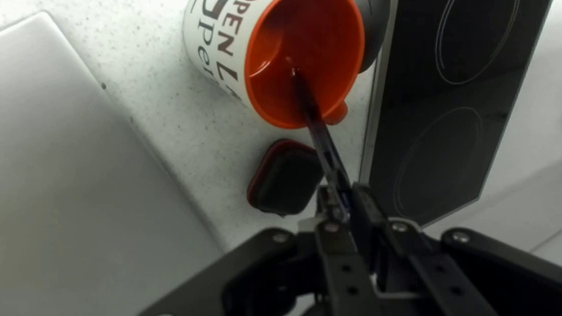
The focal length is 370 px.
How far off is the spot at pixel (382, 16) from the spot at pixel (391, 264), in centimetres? 25.3 centimetres
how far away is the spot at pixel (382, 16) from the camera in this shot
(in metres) 0.312 metres
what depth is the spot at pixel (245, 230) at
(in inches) 14.9 inches
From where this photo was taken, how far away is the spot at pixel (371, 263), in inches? 5.4 inches
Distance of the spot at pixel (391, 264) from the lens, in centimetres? 11.8 centimetres
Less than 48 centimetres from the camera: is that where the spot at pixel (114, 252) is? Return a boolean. true
